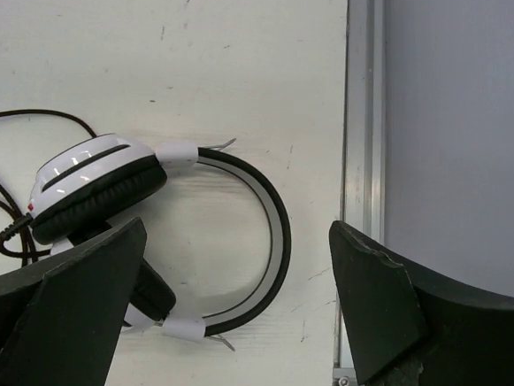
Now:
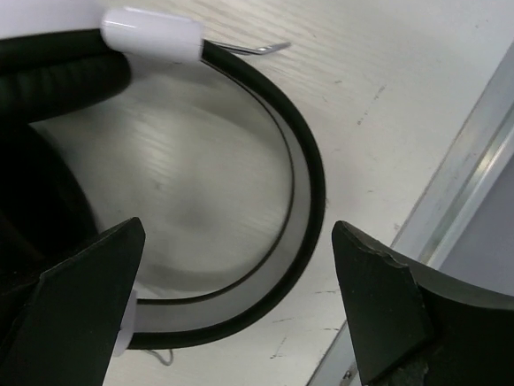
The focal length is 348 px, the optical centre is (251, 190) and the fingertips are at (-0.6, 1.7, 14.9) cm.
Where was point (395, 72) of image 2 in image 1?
[294, 137]
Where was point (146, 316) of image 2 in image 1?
[210, 321]
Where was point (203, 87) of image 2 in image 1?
[199, 177]
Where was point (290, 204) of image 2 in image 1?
[270, 226]
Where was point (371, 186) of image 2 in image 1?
[310, 199]
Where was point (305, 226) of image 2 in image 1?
[282, 235]
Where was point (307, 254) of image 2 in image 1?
[287, 253]
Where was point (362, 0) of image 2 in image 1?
[262, 110]
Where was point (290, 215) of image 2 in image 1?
[272, 232]
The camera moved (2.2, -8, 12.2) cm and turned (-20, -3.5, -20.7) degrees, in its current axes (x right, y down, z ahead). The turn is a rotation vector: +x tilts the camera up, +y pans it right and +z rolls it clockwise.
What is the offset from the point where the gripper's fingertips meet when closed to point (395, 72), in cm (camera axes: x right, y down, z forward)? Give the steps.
In image 1: (294, 137)
Lens distortion: small
With the camera's turn undone = (294, 137) rotated by (20, 3.5, 20.7) degrees = (364, 28)
Shift in y = 28 - 72 = -44 px
Pixels from centre = 28 - 190 = -162 px
Depth = (focal length * move down - pixels from centre * move ahead) / shift = (348 * (-8) - (-162) * 12.2) / (-44) = (-2784 - (-1976.4)) / (-44) = -807.6 / (-44) = 18.4 cm
Right of the camera = (x - centre x) * depth / focal length = (395 - 251) * 18.4 / 348 = 7.6 cm
Down from the camera = (y - centre y) * depth / focal length = (72 - 190) * 18.4 / 348 = -6.2 cm
From the fingertips = (right, down, depth) - fingertips = (7.6, -6.2, 18.4) - (-0.6, 1.7, 14.9) = (8.2, -7.9, 3.5) cm
Between the fingers? no
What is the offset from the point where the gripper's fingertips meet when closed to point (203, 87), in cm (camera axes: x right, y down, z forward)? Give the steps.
In image 1: (199, 177)
Lens distortion: small
With the camera's turn undone = (199, 177) rotated by (20, 3.5, 20.7) degrees = (248, 36)
Shift in y = 36 - 87 = -51 px
Pixels from centre = 36 - 190 = -154 px
Depth = (focal length * move down - pixels from centre * move ahead) / shift = (348 * (-8) - (-154) * 12.2) / (-51) = (-2784 - (-1878.8)) / (-51) = -905.2 / (-51) = 17.7 cm
Right of the camera = (x - centre x) * depth / focal length = (203 - 251) * 17.7 / 348 = -2.4 cm
Down from the camera = (y - centre y) * depth / focal length = (87 - 190) * 17.7 / 348 = -5.2 cm
From the fingertips = (right, down, depth) - fingertips = (-2.4, -5.2, 17.7) - (-0.6, 1.7, 14.9) = (-1.8, -6.9, 2.8) cm
Between the fingers? no
